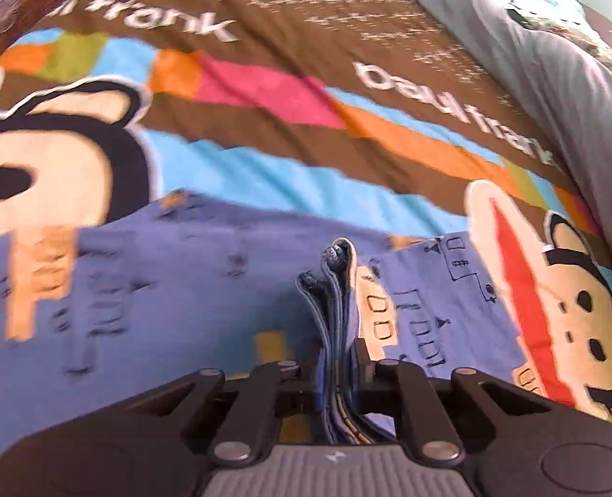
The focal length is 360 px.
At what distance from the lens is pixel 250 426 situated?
6.7 cm

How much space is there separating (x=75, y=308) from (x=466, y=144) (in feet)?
1.482

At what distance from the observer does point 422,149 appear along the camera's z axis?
1.212 ft

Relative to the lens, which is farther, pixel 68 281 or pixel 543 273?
pixel 543 273

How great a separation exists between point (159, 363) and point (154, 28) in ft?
1.244

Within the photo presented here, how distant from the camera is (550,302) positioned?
311 mm

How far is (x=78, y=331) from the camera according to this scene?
15.1cm

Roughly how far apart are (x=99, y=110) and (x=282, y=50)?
0.777 feet

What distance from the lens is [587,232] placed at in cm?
43.0

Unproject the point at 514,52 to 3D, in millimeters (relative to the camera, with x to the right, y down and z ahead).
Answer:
(441, -436, 592)

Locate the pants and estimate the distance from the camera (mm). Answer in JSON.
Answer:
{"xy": [151, 293], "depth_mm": 179}

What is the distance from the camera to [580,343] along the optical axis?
298 mm

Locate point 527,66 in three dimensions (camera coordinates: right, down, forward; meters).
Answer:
(0.451, -0.390, 0.565)

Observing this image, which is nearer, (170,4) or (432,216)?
(432,216)

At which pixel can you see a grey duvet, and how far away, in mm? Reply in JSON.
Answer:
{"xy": [596, 121], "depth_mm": 422}

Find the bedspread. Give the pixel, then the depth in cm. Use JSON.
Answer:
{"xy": [285, 154], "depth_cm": 28.8}

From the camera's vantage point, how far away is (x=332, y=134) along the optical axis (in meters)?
0.327

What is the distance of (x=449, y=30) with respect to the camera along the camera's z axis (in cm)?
73.7

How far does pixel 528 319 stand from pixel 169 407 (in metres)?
0.320

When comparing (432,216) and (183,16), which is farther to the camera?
(183,16)
